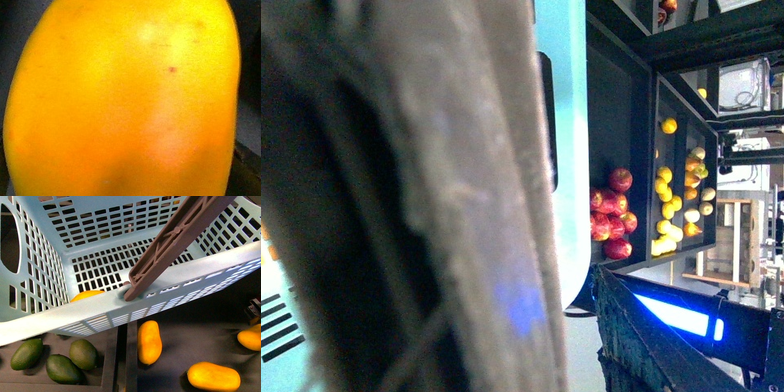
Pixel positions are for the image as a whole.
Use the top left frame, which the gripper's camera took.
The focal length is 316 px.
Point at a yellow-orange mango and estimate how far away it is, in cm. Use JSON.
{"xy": [126, 106], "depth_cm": 6.5}
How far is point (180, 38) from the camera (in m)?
0.07
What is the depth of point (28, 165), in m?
0.07
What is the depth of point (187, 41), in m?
0.07
